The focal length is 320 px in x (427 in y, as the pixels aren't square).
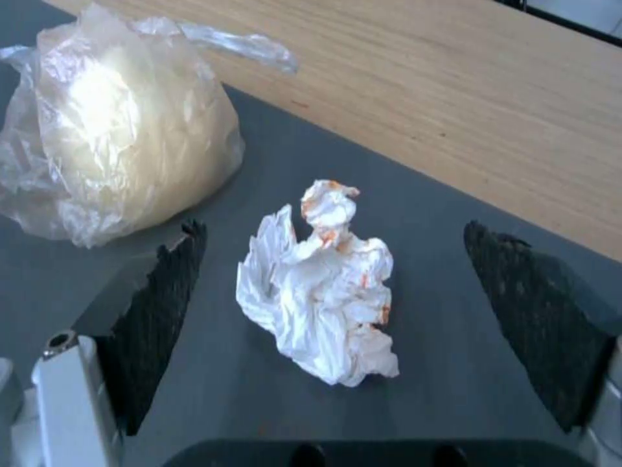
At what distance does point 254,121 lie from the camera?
21.0 centimetres

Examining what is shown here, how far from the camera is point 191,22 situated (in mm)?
258

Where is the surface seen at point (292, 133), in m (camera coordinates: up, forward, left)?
(0.050, 0.209, 0.013)

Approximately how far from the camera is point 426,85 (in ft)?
0.857

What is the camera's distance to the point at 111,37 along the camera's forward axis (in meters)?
0.134

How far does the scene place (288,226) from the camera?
6.32 inches

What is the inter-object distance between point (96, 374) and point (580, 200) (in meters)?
0.294

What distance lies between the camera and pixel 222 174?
0.169m

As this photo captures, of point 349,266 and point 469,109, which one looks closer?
point 349,266

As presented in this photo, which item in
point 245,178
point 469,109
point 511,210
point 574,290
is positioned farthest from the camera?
point 469,109

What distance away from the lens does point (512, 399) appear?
0.499ft

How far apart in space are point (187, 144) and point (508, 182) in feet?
0.697

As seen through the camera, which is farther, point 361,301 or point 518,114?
point 518,114

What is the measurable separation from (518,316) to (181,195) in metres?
0.141

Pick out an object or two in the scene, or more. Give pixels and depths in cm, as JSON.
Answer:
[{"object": "small white tissue wad", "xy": [324, 292], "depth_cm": 13.6}]

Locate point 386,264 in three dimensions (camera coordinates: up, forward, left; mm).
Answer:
(-10, 133, -31)

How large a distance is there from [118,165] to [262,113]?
0.340 ft

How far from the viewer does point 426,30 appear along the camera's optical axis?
30.3 cm
